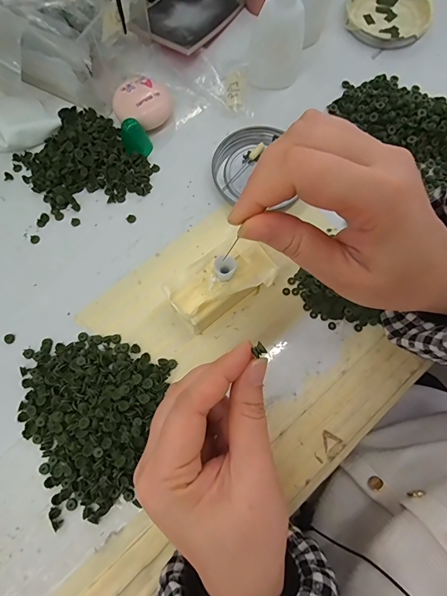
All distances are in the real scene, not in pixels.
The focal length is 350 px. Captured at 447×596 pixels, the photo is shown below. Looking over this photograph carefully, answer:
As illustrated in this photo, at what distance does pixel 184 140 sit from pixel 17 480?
28.6 centimetres

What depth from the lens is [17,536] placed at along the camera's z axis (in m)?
0.225

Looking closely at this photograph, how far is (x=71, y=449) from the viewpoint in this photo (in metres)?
0.230

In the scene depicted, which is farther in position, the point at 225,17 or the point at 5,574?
the point at 225,17

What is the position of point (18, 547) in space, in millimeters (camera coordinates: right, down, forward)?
(-129, 157, 223)

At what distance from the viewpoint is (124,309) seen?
26.7 centimetres

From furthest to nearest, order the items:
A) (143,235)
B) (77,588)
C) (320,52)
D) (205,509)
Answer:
(320,52) → (143,235) → (77,588) → (205,509)

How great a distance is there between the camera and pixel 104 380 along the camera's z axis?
0.792 feet

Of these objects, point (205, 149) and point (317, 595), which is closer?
point (317, 595)

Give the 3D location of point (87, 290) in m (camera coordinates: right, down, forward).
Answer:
(-0.105, -0.006, 0.272)

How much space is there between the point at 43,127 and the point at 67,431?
0.808 ft

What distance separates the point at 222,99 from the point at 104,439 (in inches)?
11.33

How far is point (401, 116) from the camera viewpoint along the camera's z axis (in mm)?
296

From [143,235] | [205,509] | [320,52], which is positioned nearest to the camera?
[205,509]

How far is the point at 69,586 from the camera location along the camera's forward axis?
0.713 feet

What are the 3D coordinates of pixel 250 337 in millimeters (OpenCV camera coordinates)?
(20, 29, 261)

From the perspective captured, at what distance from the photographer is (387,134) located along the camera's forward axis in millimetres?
299

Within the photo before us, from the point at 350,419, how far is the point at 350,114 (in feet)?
0.835

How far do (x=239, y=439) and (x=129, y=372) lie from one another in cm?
10.2

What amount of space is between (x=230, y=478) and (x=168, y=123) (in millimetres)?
281

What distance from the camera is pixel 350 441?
240mm

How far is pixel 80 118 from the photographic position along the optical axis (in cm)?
30.9

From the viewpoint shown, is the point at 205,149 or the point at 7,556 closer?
the point at 7,556
